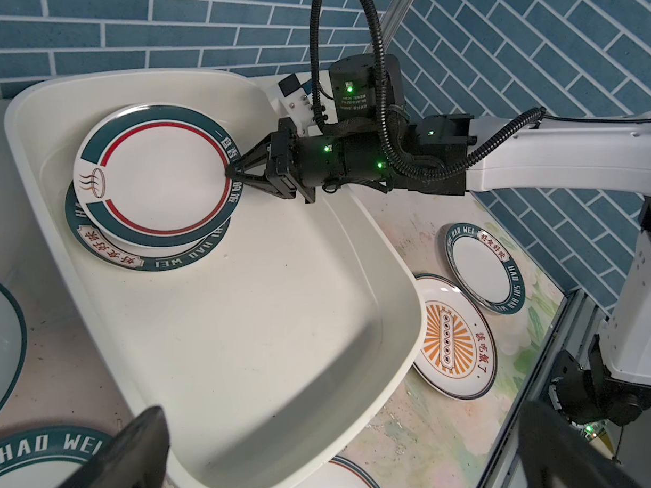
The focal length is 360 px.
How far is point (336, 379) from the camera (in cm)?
43.4
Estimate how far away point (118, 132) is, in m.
0.435
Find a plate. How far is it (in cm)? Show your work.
Location: (456, 361)
Endpoints: (454, 397), (457, 286)
Apparent size = √((457 − 454)² + (397 − 286)²) = 111 px
True size ≈ 16.7 cm
Distance from the camera = focal length × true size / apparent size = 360 × 16.7 / 111 = 54.2 cm
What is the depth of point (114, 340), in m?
0.348
